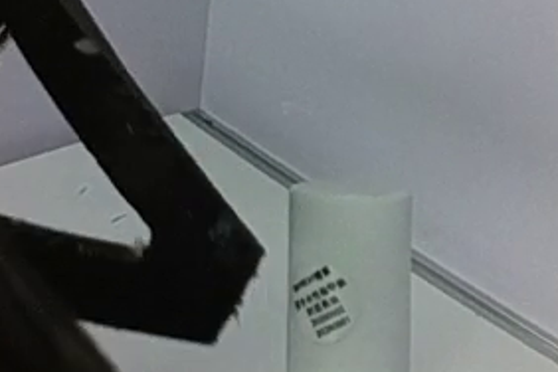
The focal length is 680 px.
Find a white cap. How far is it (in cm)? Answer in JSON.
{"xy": [349, 238], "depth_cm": 8.0}
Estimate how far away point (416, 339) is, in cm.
58.6
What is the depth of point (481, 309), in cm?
65.3
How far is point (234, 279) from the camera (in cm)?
9.0
